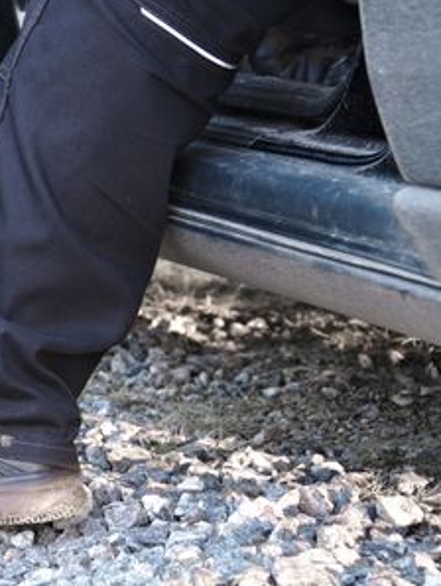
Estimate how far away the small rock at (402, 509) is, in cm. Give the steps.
Opposite edges: (376, 511), (424, 511)
True size ≈ 3.5 cm
Size in the image = 424 - 376 = 48 px
Focal length ≈ 3350 px
Distance = focal length · true size / size in the image = 3350 · 3.5 / 48 = 244.3 cm
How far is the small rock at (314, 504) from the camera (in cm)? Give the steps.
Opposite edges: (298, 505), (334, 505)
True size ≈ 2.7 cm
Size in the image = 334 - 298 = 36 px
Distance = focal length · true size / size in the image = 3350 · 2.7 / 36 = 251.2 cm
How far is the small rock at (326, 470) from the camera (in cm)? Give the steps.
Opposite edges: (309, 470), (344, 471)
True size ≈ 2.7 cm
Size in the image = √((344 - 309)² + (471 - 470)²) = 35 px
Distance = focal length · true size / size in the image = 3350 · 2.7 / 35 = 258.4 cm
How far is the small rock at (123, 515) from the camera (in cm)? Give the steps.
Opposite edges: (103, 519), (146, 511)
True size ≈ 3.2 cm
Size in the image = √((146 - 103)² + (519 - 511)²) = 44 px
Distance = focal length · true size / size in the image = 3350 · 3.2 / 44 = 243.6 cm
